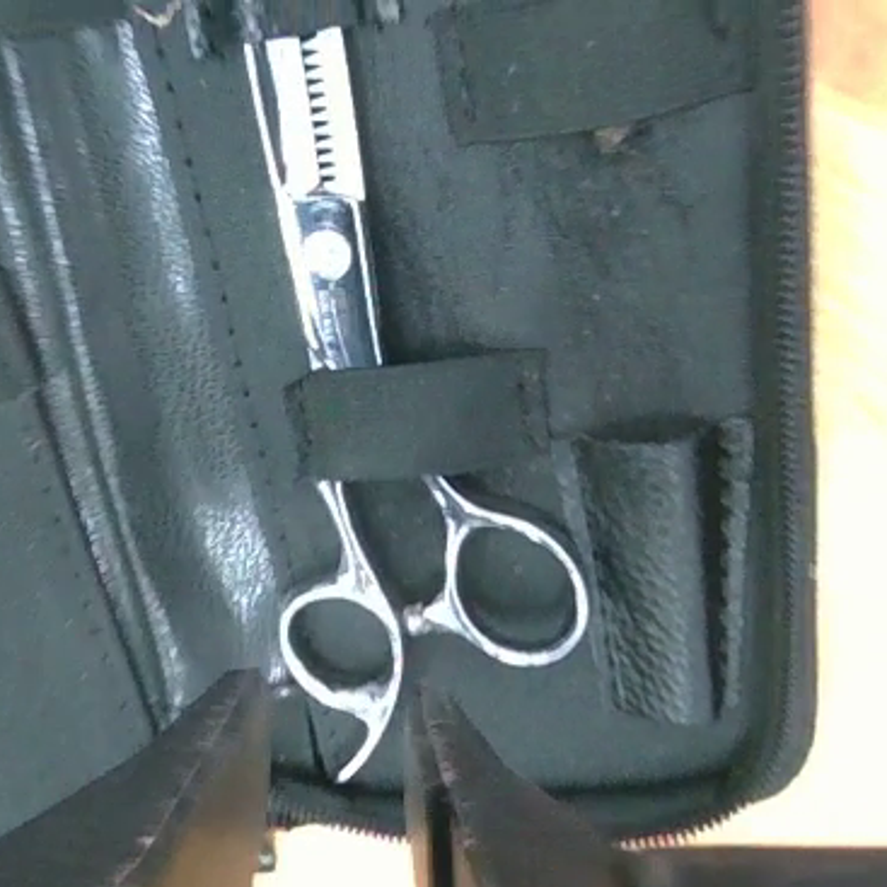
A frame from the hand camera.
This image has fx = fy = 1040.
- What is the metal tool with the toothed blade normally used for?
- Thinning hair
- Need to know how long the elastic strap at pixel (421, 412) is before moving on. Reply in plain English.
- About 0.041 m, I think.
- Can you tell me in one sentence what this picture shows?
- A pair of silver thinning scissors is held by a strap inside an open black zippered case, with the gripper's dark fingers at the bottom edge.
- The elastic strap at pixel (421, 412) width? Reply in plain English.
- 0.017 m or so.
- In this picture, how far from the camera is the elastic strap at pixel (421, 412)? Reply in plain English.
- Estimated at 0.162 m.
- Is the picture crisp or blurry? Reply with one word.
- Blurry
